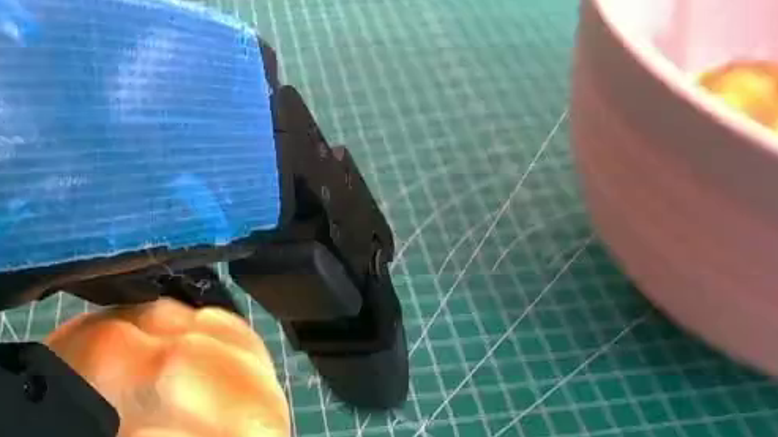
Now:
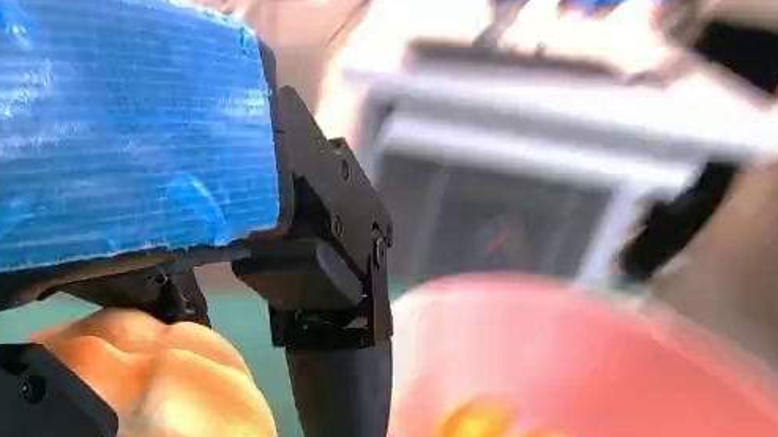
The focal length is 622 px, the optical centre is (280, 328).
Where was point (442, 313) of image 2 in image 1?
out of view
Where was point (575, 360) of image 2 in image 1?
out of view
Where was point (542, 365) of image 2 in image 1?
out of view
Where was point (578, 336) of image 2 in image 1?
out of view
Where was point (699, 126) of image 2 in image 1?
out of view
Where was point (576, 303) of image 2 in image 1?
out of view
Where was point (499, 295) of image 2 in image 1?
out of view
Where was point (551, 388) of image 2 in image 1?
out of view
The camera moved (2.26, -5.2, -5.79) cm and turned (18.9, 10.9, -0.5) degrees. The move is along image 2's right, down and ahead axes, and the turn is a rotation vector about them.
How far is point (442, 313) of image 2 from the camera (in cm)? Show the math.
Same point in image 1: out of view, so can't triangulate
Estimated depth ≈ 33.2 cm
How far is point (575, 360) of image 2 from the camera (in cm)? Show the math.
Same point in image 1: out of view, so can't triangulate
Estimated depth ≈ 33.4 cm
